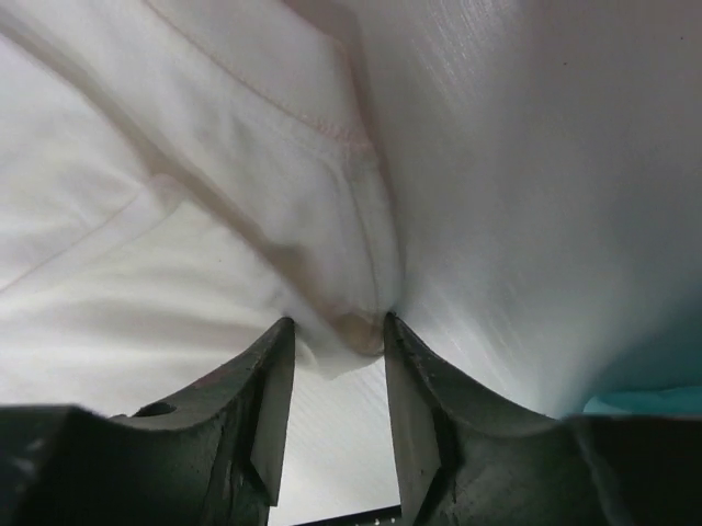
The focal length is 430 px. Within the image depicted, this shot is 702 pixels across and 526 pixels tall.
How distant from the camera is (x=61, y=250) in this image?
0.14m

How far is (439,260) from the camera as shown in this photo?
13.1 centimetres

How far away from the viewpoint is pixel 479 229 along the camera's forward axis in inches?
4.87

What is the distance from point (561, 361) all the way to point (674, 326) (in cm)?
3.6

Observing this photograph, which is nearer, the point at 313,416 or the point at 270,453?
the point at 270,453

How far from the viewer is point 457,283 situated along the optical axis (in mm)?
135

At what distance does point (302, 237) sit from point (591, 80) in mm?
85

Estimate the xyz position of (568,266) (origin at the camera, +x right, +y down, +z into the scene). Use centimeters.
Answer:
(6.5, 0.0, 12.8)

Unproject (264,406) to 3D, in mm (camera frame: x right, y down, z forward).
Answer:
(-18, 29, 89)

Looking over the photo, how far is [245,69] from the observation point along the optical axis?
105 mm

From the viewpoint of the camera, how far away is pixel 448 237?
126 millimetres

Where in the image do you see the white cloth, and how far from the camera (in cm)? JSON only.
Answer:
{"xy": [219, 197], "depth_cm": 12.7}

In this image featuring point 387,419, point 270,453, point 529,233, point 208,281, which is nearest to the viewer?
point 270,453

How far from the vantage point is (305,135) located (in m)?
0.11

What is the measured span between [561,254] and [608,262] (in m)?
0.01

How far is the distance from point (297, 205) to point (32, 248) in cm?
9.8

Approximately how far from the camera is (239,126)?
11.3cm
